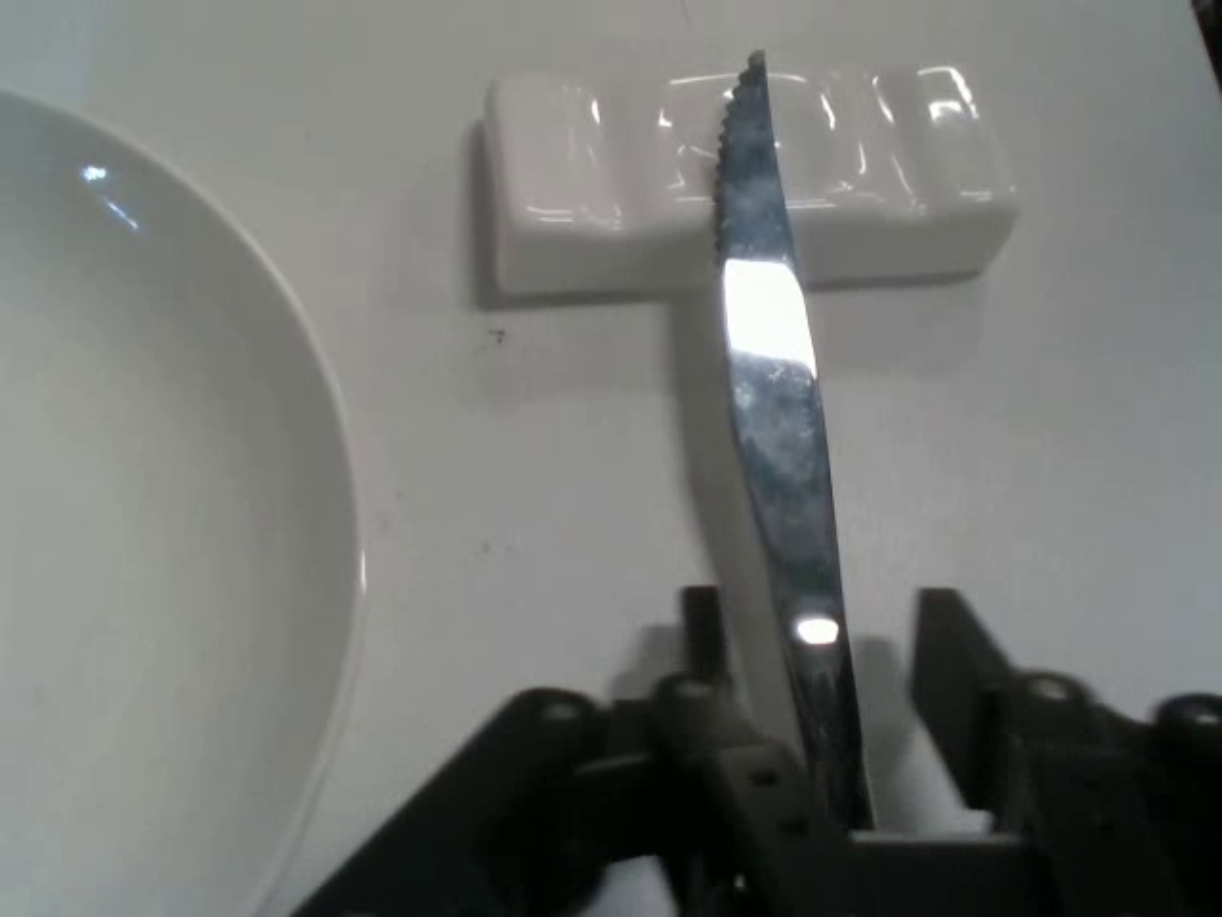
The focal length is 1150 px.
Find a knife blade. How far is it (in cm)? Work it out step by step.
Position in the image: (770, 348)
Endpoints: (738, 449), (825, 437)
Size in pixels = √((825 - 738)² + (449 - 437)²) = 88 px
True size ≈ 1.6 cm
Depth = focal length · true size / size in pixels = 1150 · 1.6 / 88 = 20.9 cm
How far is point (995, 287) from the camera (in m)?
0.250
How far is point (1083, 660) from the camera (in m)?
0.222
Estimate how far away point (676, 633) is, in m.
0.213
